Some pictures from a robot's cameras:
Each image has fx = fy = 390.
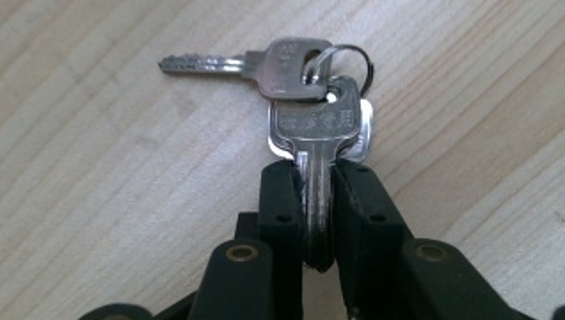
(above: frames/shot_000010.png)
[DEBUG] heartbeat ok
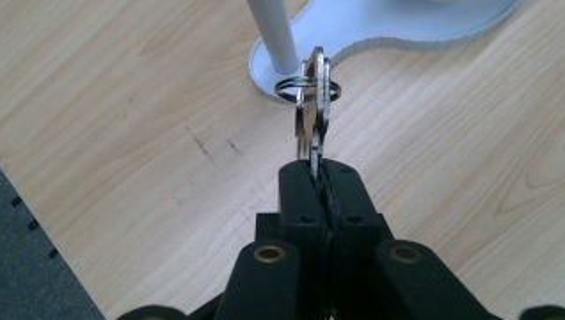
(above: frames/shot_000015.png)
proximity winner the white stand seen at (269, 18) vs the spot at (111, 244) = white stand seen at (269, 18)
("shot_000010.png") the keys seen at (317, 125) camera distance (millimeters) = 95
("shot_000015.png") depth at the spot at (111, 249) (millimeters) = 309
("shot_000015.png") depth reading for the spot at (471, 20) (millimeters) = 286
